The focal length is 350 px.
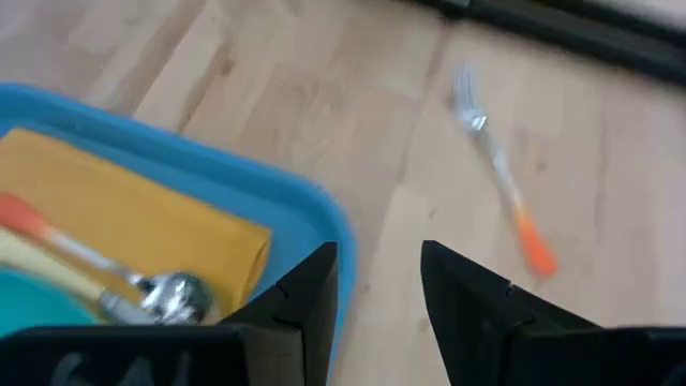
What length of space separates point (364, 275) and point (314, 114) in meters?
0.15

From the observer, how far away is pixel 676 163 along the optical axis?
0.33m

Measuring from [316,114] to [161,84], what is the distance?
0.14 m

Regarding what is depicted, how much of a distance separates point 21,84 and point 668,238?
22.89 inches

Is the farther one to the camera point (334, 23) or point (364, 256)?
point (334, 23)

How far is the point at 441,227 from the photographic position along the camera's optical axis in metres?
0.29

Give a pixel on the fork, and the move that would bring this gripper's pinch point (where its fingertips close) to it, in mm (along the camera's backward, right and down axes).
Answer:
(500,168), offset (-203, 130, -42)

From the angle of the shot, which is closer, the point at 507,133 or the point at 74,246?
the point at 74,246

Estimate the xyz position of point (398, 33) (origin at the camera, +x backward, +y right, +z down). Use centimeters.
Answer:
(-35.6, 5.6, -16.6)

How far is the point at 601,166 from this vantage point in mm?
323

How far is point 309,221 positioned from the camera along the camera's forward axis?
0.28 meters

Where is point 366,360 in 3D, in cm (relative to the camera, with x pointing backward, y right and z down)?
(-24.6, 1.6, 11.9)

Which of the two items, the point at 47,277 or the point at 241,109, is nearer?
the point at 47,277

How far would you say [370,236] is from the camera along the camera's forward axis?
279 millimetres

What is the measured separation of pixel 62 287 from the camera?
0.763ft

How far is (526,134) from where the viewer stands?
32.8 centimetres

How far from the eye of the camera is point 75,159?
0.868ft

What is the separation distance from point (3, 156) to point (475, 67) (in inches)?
16.30
